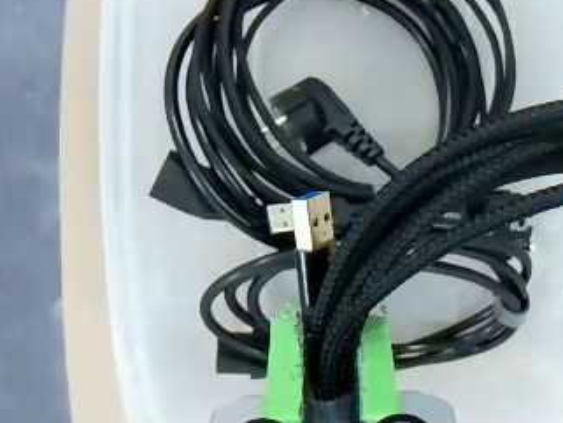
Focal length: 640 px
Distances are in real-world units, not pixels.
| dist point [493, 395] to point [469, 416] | 2.1 cm |
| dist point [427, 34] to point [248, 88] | 11.1 cm |
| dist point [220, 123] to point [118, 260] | 7.3 cm |
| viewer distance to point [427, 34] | 32.2 cm |
